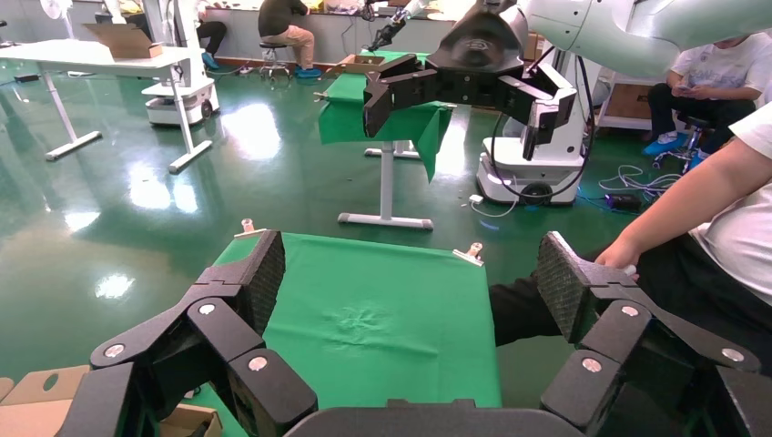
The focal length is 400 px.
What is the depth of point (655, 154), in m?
3.062
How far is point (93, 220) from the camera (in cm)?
223.3
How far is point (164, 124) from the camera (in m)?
3.435
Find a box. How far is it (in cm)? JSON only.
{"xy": [126, 41], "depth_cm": 239.4}
